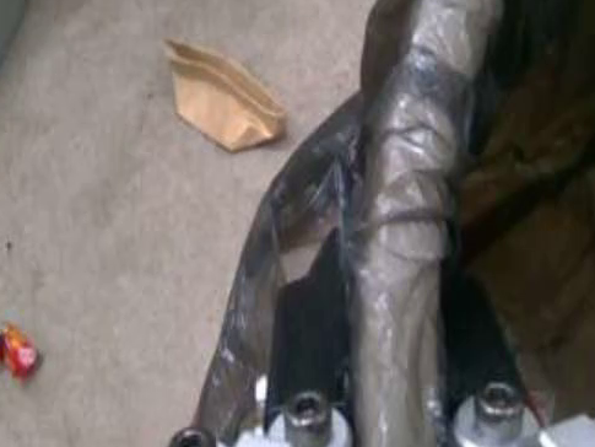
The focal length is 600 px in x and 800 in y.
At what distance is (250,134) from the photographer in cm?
80.4

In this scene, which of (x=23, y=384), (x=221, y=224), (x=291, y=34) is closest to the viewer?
(x=23, y=384)

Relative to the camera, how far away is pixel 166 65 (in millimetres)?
911

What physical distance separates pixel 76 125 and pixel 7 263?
18.4 centimetres

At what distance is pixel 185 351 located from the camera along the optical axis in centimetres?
65.4

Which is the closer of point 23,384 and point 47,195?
point 23,384

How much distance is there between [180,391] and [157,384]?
0.088ft

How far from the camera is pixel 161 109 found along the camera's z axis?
2.808ft

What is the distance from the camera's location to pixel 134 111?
859 mm

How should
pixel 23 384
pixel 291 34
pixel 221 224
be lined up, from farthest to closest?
pixel 291 34, pixel 221 224, pixel 23 384

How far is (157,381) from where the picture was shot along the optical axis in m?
0.640

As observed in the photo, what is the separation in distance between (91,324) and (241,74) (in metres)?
0.319

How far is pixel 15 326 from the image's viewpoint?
688 mm

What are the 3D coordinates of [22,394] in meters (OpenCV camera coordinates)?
(-0.290, 0.137, 0.645)

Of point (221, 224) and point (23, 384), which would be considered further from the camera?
point (221, 224)

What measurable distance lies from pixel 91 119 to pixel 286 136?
0.276m

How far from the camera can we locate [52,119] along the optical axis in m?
0.858

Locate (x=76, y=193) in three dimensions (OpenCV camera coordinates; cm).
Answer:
(-28.0, -2.8, 78.1)

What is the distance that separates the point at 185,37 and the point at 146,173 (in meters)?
0.228

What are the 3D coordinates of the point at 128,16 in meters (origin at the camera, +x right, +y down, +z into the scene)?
(-0.268, -0.247, 0.980)

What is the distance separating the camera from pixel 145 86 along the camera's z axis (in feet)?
2.911

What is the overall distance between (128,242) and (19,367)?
16.0 cm

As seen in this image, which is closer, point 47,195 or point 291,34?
point 47,195
